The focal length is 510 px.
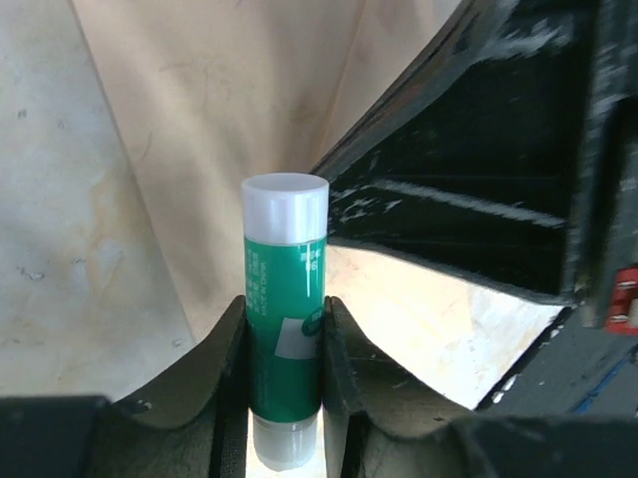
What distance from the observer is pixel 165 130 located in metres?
0.137

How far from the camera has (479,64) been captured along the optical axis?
0.106 m

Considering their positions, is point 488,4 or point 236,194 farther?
point 236,194

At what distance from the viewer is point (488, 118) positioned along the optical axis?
0.376 ft

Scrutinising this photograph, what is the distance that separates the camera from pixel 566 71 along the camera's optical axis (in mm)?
104

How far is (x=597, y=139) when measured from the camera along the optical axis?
0.094 meters

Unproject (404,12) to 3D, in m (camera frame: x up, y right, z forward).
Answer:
(0.075, 0.028, 0.172)

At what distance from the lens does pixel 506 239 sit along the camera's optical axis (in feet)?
0.433

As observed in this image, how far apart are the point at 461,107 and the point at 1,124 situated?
0.107 metres

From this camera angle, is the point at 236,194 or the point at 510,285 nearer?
the point at 510,285

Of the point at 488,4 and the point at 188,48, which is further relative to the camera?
the point at 188,48

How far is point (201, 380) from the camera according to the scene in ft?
0.284

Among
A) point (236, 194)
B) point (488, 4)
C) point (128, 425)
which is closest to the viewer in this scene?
point (128, 425)

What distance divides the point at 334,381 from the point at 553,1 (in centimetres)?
7.9

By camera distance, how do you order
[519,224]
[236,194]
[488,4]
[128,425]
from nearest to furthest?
[128,425], [488,4], [519,224], [236,194]

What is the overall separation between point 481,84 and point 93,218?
0.330 ft

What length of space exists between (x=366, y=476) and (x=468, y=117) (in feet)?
0.264

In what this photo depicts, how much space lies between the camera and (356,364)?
9.8 centimetres

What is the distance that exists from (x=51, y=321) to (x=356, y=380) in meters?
0.089

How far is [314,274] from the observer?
117 millimetres

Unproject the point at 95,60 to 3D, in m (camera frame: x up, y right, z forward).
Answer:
(0.045, -0.056, 0.124)

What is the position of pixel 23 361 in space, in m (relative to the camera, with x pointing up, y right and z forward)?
(-0.033, -0.079, 0.130)

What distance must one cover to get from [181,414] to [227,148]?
0.308 feet
